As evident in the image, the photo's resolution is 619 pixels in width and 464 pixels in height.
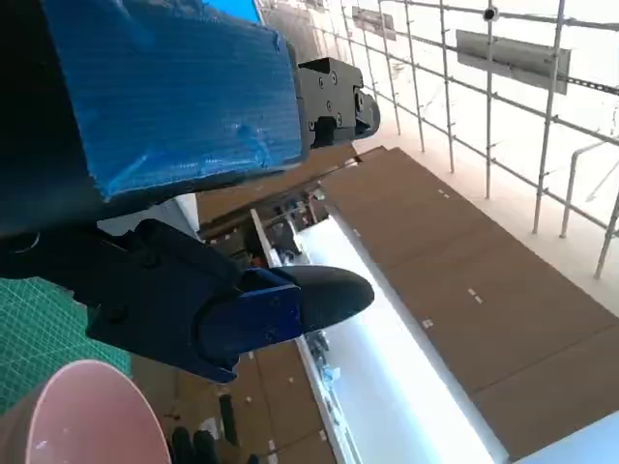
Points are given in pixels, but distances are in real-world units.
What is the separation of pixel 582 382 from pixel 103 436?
206.6cm

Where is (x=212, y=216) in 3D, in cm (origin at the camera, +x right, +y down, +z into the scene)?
(-107.6, -20.5, 425.6)

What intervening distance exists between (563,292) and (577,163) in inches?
45.95

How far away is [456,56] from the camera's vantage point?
136.33 inches

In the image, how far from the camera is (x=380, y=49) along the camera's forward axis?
4.492 metres

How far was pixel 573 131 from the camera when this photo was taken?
8.778ft

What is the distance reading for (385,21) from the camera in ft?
13.962

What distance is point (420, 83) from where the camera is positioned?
409.8 centimetres

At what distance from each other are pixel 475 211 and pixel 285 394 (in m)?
1.883

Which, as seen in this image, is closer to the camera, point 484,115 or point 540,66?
point 540,66

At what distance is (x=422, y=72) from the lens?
157.69 inches

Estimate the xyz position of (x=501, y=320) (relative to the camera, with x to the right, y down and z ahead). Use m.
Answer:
(1.073, 0.479, 2.095)

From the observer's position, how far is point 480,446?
6.015ft

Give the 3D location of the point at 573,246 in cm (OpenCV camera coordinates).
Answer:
(196.2, 9.4, 278.4)

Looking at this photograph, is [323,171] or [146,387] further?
[323,171]

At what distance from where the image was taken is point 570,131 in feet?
8.827

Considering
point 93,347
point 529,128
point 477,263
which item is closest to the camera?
point 93,347

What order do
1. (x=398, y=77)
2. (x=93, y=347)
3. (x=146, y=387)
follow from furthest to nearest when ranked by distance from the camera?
(x=398, y=77) → (x=146, y=387) → (x=93, y=347)

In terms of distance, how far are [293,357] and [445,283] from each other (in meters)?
1.064

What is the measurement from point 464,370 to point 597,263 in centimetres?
145.2

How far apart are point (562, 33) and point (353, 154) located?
7.831 ft

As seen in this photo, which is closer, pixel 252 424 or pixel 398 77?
pixel 252 424

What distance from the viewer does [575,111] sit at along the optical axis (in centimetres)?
259.3
